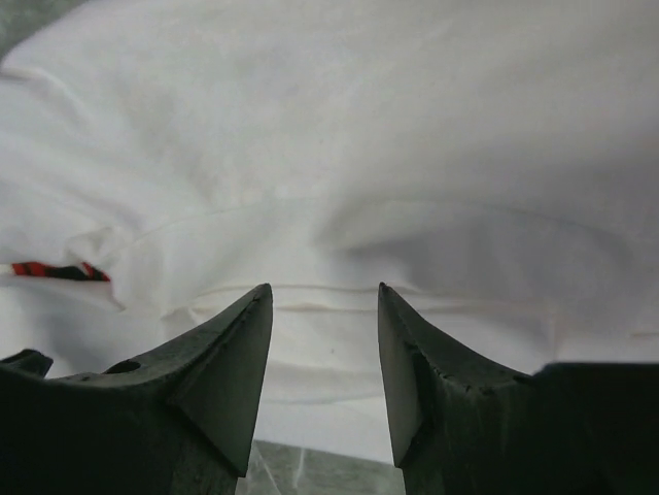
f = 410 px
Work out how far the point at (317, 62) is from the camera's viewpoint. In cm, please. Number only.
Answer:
14.7
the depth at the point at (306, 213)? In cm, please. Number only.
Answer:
17.4
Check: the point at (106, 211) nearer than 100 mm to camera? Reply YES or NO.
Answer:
NO
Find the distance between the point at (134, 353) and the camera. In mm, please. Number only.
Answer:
271
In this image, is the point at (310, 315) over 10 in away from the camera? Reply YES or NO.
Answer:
NO
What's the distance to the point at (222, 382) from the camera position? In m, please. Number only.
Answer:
0.089
